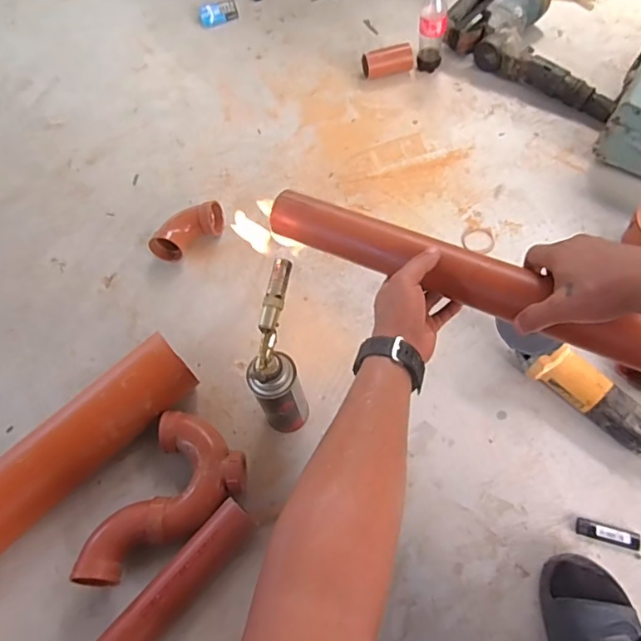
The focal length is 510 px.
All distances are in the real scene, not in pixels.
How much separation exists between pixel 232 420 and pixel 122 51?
96.8cm

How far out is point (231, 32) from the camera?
1.23 metres

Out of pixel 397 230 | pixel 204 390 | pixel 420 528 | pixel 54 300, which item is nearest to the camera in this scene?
pixel 397 230

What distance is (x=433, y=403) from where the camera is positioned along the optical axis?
76.9cm

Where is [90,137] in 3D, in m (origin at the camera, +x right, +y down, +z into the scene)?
(-0.501, -0.398, 1.115)

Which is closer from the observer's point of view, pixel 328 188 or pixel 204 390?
pixel 204 390

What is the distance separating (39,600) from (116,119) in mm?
939

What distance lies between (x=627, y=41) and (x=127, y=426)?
4.135 feet

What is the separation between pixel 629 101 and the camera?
84.9 cm

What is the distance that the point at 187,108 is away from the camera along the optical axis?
1.12 meters

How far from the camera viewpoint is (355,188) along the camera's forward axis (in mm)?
997

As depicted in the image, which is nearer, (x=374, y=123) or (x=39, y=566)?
(x=39, y=566)

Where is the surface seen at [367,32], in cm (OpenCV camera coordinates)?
(10.9, -67.4, 119.8)

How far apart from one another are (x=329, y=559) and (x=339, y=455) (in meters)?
0.08

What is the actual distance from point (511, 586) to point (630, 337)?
0.38m

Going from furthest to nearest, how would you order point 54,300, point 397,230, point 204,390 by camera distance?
point 54,300 → point 204,390 → point 397,230

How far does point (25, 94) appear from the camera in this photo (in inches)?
46.34

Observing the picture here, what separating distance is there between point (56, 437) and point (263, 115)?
30.19 inches

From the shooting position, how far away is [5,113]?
1.15 metres

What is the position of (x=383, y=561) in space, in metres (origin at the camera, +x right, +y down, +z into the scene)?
(0.043, 0.166, 0.347)

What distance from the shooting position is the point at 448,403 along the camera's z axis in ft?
2.52

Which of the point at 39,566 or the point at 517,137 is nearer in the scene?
the point at 39,566

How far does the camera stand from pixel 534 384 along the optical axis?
768 millimetres
